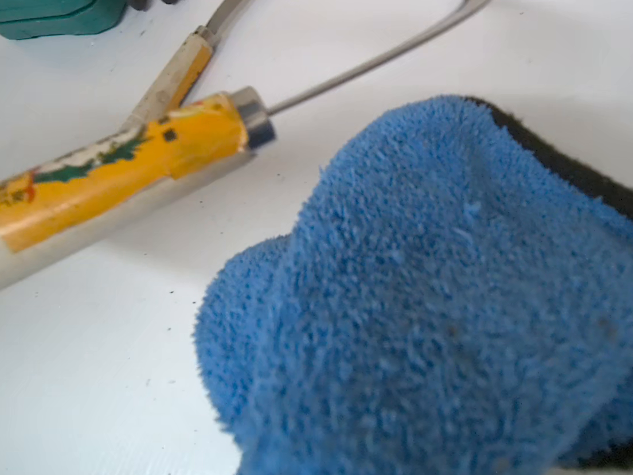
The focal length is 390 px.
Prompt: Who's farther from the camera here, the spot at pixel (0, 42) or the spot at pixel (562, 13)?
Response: the spot at pixel (0, 42)

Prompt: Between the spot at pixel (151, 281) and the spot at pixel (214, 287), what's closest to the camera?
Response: the spot at pixel (214, 287)

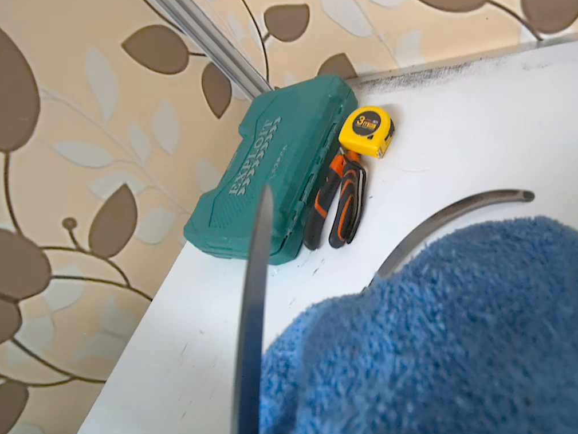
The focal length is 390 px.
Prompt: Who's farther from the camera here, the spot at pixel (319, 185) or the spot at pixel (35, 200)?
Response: the spot at pixel (35, 200)

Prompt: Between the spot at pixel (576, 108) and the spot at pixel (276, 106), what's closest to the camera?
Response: the spot at pixel (576, 108)

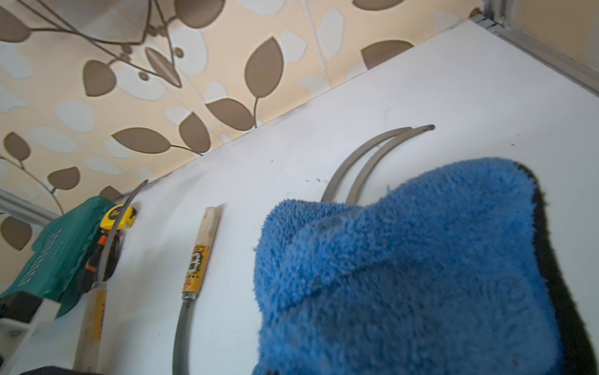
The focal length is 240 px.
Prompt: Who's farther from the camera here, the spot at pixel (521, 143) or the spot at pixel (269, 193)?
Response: the spot at pixel (269, 193)

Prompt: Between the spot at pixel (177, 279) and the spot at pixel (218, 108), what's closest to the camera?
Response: the spot at pixel (177, 279)

